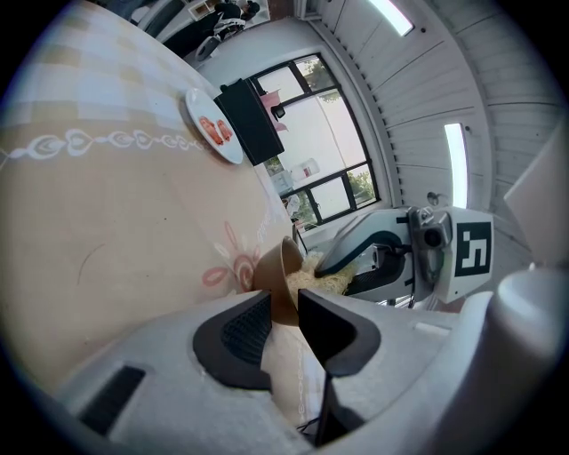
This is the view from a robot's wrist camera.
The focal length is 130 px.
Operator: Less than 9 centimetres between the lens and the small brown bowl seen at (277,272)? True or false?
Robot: false
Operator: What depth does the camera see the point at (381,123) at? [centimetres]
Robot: 186.7 centimetres
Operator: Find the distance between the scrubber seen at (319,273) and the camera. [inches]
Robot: 5.0 inches
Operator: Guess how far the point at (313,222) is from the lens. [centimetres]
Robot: 312.9 centimetres
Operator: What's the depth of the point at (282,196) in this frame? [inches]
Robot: 113.2 inches
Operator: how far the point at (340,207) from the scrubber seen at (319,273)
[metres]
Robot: 3.151 metres
